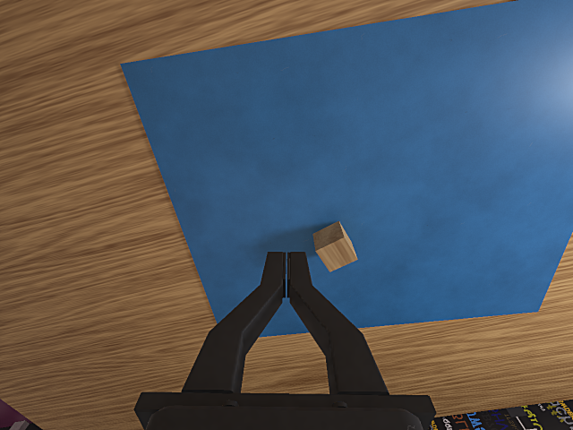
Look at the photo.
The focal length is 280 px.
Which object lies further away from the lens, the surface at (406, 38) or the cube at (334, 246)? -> The cube at (334, 246).
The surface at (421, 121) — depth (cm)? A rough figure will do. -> 27cm.
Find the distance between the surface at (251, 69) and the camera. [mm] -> 246mm.
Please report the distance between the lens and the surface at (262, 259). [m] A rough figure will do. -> 0.35m.
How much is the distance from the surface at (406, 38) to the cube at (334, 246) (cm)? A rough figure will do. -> 20cm.
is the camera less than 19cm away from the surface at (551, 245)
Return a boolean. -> False
